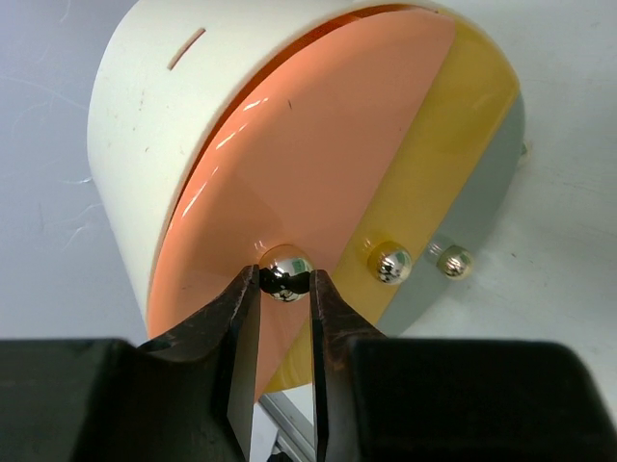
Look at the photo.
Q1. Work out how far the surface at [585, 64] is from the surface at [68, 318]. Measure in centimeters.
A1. 57.6 centimeters

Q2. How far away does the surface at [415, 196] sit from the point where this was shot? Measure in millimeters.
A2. 194 millimeters

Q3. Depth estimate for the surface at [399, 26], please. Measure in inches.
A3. 5.3 inches

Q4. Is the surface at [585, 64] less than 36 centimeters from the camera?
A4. Yes

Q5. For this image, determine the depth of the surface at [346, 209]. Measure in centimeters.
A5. 17.0 centimeters

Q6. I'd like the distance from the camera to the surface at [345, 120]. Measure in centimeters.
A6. 14.2 centimeters

